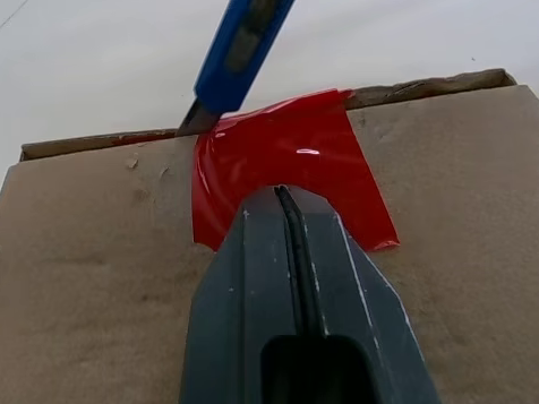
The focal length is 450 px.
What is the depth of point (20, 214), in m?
0.11
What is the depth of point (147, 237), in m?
0.10
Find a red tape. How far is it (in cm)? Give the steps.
Location: (282, 158)
Endpoints: (193, 170), (369, 169)
Span in pixels = √((369 − 193)² + (170 − 169)²) = 176 px
Actual span ≈ 4.4 cm
Distance = focal length × actual span ÷ span in pixels = 450 × 4.4 ÷ 176 = 11.3 cm
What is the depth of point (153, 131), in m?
0.13
